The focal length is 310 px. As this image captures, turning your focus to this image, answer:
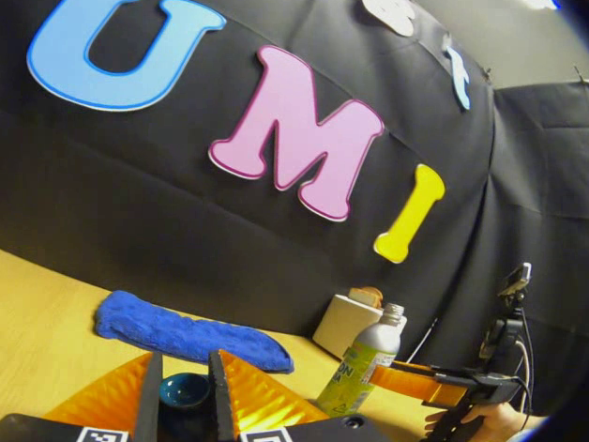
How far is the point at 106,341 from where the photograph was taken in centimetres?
32.3

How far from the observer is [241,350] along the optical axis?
1.478 ft

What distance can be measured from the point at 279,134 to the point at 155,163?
0.258m

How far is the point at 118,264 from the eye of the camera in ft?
1.674

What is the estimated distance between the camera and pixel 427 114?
2.750ft

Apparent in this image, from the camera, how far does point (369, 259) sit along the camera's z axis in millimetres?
797

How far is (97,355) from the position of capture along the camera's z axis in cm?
27.6

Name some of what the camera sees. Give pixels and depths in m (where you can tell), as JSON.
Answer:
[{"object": "water bottle", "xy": [361, 366]}, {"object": "dark blue teacup lid", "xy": [185, 399], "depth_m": 0.105}, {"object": "blue cloth", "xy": [188, 333], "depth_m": 0.429}]

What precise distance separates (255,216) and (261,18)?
52.2 cm

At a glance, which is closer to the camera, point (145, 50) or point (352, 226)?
point (145, 50)

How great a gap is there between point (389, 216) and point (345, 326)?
338 millimetres

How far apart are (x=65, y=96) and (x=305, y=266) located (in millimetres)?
648

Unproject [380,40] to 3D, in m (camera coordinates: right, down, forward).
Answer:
(0.320, -0.594, 0.741)

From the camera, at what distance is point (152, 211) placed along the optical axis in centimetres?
51.6

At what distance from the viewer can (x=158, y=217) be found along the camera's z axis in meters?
0.523

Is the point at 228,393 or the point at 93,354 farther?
the point at 93,354

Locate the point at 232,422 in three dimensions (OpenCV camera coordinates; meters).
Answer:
(-0.013, 0.074, 0.076)

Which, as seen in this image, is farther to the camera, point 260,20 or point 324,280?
point 324,280
